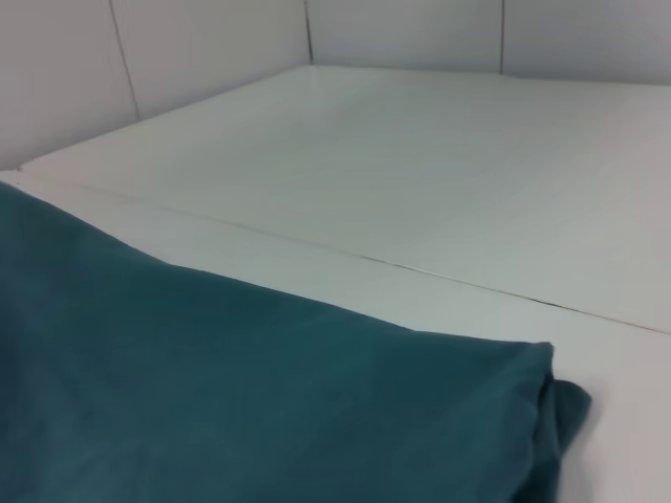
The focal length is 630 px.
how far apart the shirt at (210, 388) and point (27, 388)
Around 117 millimeters.
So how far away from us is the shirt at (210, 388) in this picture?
It's about 375 millimeters away.
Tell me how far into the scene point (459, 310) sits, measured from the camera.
About 426 millimeters.
